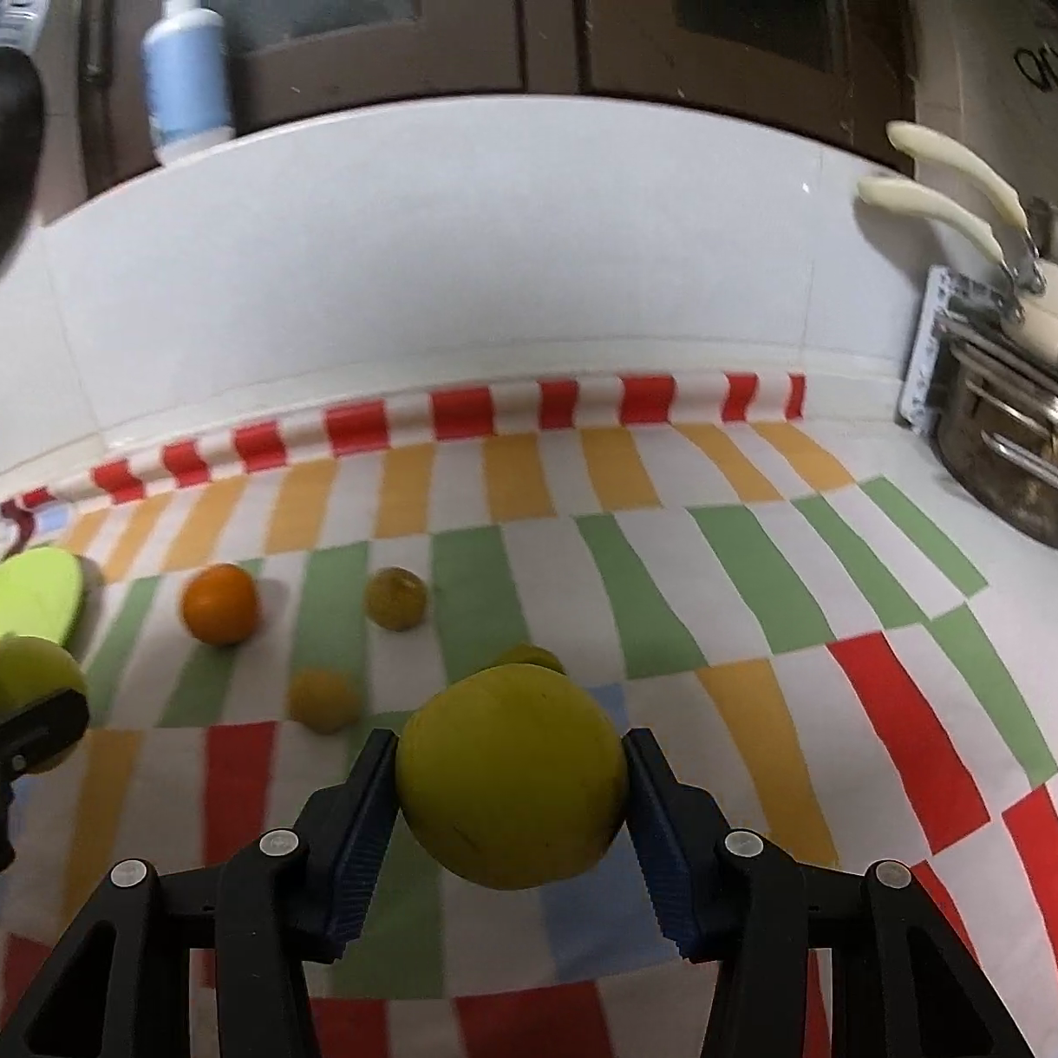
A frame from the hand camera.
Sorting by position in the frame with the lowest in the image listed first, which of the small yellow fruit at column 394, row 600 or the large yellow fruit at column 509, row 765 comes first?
the large yellow fruit
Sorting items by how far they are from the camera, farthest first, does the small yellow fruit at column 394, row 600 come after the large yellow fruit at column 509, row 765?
no
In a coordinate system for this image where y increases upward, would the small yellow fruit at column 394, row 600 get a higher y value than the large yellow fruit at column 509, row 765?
yes
